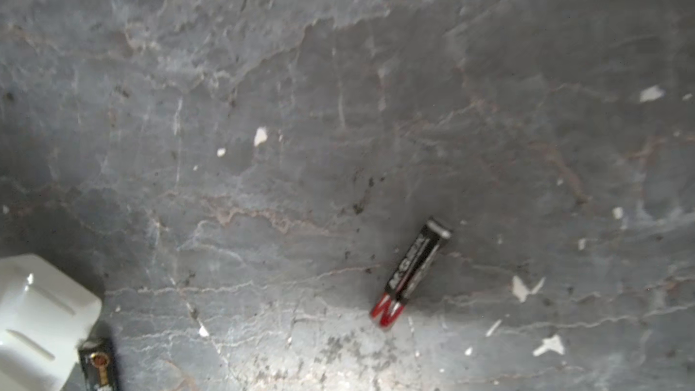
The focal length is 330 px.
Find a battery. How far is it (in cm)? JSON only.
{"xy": [435, 235], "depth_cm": 11.5}
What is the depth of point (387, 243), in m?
0.125
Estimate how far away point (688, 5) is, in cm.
10.7
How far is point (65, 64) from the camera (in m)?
0.124
